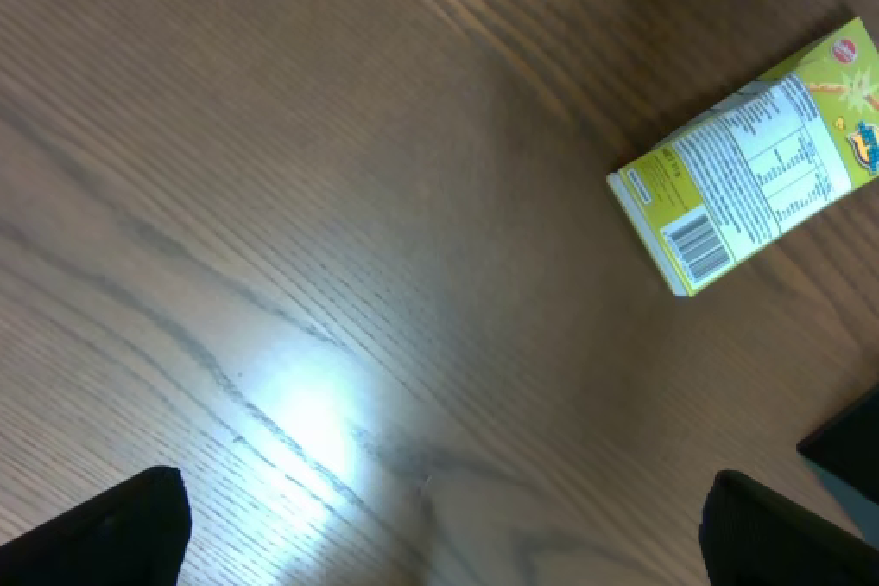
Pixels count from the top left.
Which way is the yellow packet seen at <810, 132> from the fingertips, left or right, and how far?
19.1 cm right

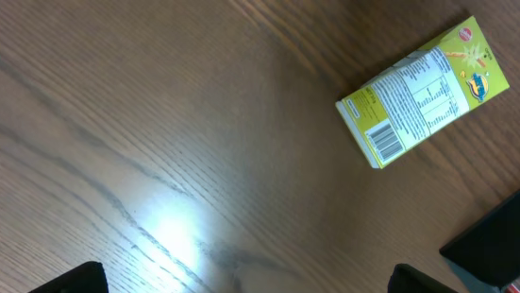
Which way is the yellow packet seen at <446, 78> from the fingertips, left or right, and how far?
19.1 cm right

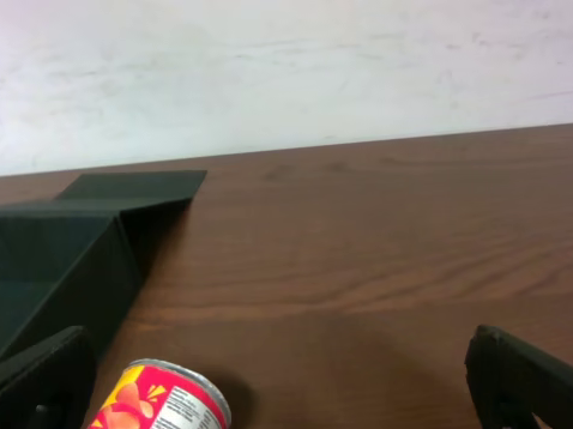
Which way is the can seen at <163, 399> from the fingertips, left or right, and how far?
5.5 cm left

